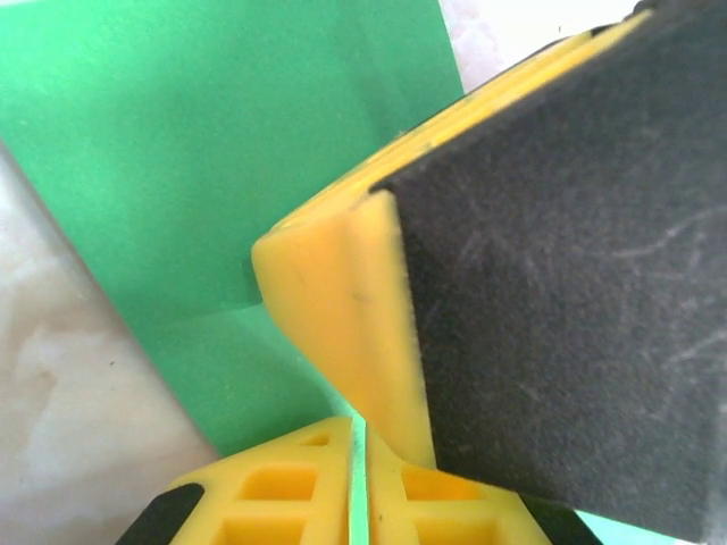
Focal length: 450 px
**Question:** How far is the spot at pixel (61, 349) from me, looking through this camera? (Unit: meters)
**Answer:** Roughly 0.065 meters from the viewpoint.

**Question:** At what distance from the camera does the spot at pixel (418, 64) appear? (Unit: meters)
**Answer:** Close to 0.105 meters.

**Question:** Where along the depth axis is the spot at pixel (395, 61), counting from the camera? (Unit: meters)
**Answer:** Somewhere near 0.101 meters.

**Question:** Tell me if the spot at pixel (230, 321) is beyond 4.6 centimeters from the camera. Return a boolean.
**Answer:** true

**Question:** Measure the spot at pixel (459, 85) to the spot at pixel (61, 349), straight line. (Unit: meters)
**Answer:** Looks like 0.103 meters.

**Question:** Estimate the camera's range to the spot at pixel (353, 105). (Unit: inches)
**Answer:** It's 3.7 inches away.

